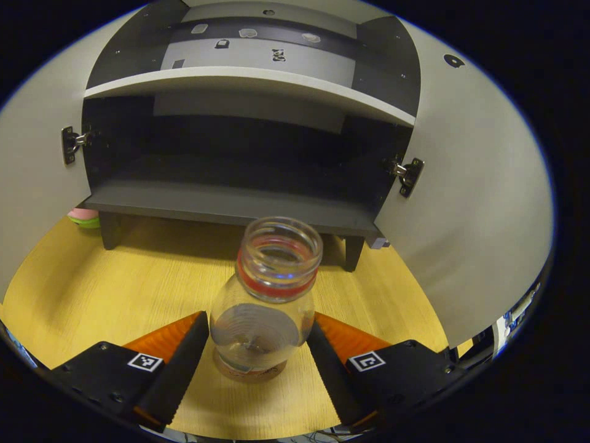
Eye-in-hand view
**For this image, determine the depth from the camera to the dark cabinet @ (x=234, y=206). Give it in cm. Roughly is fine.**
25 centimeters.

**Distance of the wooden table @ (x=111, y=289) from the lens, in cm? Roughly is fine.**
18 centimeters.

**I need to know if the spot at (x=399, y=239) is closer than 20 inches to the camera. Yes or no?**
Yes.

